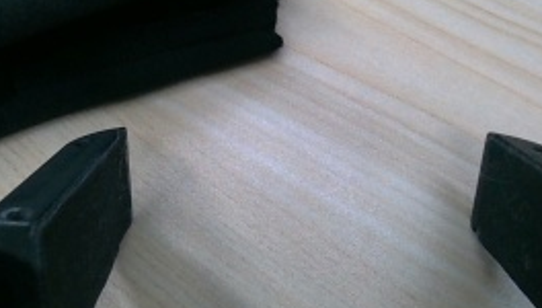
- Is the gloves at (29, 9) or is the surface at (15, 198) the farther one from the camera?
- The gloves at (29, 9).
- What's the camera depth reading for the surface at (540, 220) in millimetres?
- 75 mm.
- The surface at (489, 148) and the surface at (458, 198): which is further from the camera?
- The surface at (458, 198).
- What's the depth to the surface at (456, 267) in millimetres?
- 100 mm.
